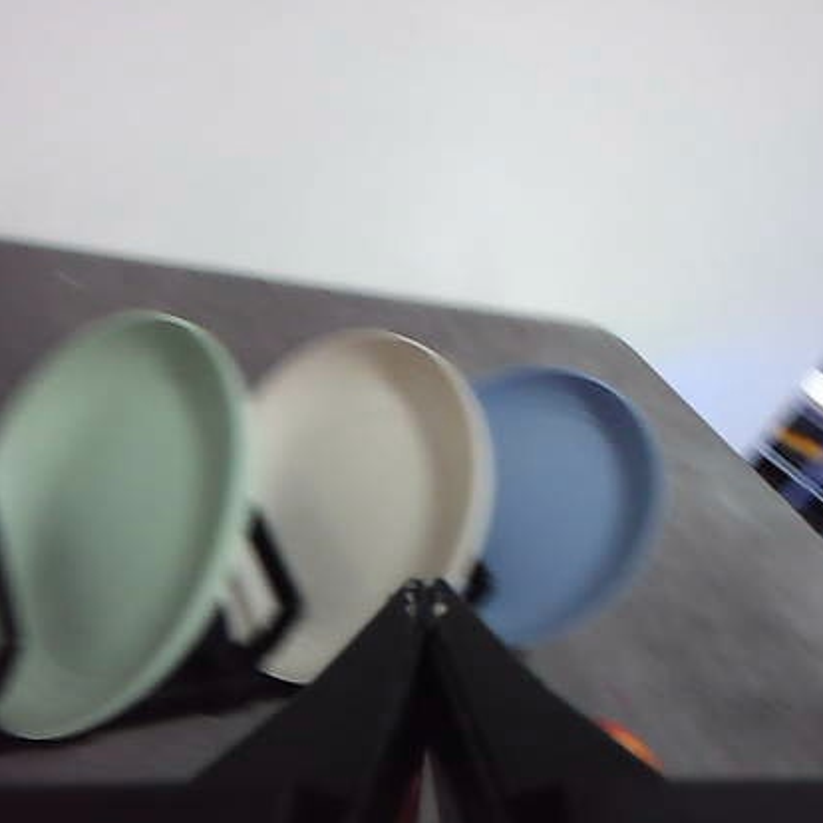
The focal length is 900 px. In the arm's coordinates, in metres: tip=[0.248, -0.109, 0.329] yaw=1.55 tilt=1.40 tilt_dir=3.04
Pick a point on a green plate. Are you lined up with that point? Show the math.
Green plate: at (114, 517)
Going straight down, the gripper lands: below the image
Gap right in the image: about -0.062 m
Gap up in the image: about 0.256 m
Image right, in the arm's axes = (cos(yaw), sin(yaw)) = (cos(1.55), sin(1.55)) = (0.021, 1.000)
Image up, in the arm's axes = (-sin(yaw), cos(yaw)) = (-1.000, 0.021)
Move = gap right * image right + gap up * image up = -0.062 * (0.021, 1.000) + 0.256 * (-1.000, 0.021) = (-0.257, -0.057) m
Goal = tip + move = (0.248, -0.109) + (-0.257, -0.057) = (-0.009, -0.166) m
Distance to move = sqrt((-0.257)^2 + (-0.057)^2) = 0.263 m
Lined up (within 0.02 m)? 0.263 >= 0.02, so no
